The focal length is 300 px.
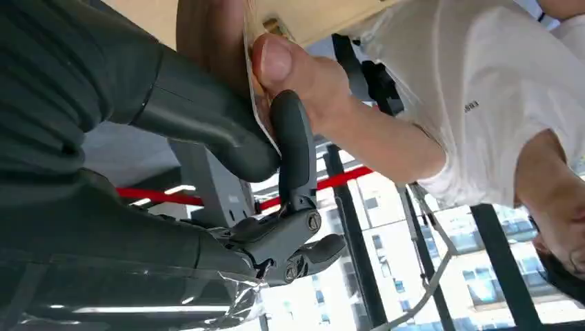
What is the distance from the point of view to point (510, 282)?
251.8cm

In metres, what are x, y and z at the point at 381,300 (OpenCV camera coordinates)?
(0.885, 1.334, 2.988)

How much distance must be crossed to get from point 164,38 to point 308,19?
0.766 feet

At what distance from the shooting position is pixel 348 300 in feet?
10.419

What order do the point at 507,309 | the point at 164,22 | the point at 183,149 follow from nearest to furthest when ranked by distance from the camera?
the point at 164,22
the point at 183,149
the point at 507,309

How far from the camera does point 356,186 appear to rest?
3430 millimetres

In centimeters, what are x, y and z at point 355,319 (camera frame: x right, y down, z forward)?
(65.4, 159.2, 311.0)

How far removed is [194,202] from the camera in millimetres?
1198

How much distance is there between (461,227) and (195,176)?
266.8 centimetres

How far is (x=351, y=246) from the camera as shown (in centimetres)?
317.5

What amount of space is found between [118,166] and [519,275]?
11.891 feet

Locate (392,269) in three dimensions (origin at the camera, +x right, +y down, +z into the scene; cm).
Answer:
(102.1, 104.7, 304.7)

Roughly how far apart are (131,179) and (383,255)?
2737mm

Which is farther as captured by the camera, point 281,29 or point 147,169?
point 147,169

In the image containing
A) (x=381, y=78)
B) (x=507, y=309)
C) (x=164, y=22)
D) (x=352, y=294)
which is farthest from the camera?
(x=352, y=294)

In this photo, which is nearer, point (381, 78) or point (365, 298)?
point (381, 78)

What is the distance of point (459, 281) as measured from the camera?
109.30 inches

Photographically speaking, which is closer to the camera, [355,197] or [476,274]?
[476,274]

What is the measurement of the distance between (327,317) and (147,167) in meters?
2.441

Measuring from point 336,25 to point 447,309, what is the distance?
3035 millimetres

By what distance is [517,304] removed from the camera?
2469 millimetres

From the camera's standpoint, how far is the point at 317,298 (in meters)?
3.300

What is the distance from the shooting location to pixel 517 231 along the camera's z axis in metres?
2.801
